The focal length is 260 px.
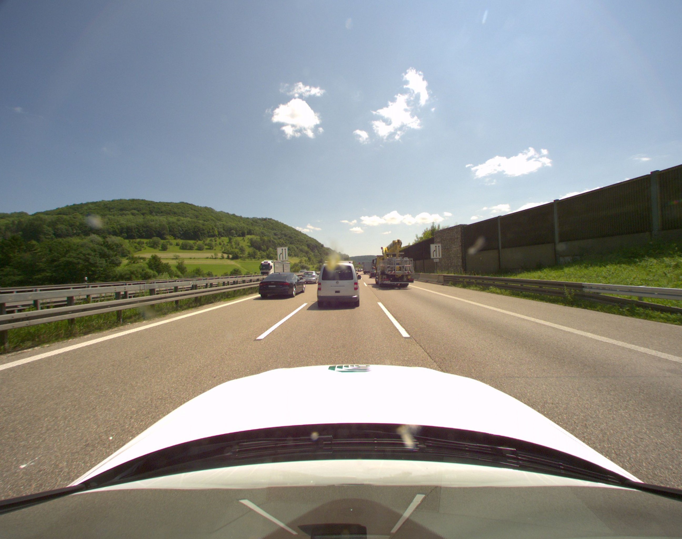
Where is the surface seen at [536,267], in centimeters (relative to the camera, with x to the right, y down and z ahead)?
(1398, -1, 1868)

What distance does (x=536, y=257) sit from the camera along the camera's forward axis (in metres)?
18.9

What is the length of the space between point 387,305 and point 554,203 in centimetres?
1541

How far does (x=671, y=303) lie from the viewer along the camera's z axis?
721 cm

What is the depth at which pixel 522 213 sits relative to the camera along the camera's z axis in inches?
779

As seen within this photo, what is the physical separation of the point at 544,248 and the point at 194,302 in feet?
73.3

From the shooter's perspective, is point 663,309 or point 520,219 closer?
point 663,309

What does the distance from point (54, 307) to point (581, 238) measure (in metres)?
24.5

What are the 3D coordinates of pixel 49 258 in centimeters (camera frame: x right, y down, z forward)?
(-8109, -253, 6995)

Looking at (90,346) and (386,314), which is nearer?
(90,346)

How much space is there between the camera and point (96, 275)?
72.5 metres

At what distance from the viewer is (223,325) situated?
7.10m

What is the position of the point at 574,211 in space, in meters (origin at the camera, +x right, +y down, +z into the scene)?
(14.39, -3.52, 16.03)

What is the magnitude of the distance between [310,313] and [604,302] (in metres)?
10.0

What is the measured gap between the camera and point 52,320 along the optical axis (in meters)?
5.90

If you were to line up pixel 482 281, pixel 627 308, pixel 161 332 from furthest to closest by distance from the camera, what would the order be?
pixel 482 281
pixel 627 308
pixel 161 332

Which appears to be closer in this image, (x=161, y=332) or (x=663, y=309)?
(x=161, y=332)

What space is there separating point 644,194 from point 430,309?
13168 millimetres

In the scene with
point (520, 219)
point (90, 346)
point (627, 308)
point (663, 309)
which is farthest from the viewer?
point (520, 219)

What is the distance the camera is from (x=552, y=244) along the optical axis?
1759 cm

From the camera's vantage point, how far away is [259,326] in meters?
7.03

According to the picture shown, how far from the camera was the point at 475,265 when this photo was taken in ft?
83.7

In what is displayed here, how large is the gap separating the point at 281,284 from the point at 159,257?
284ft
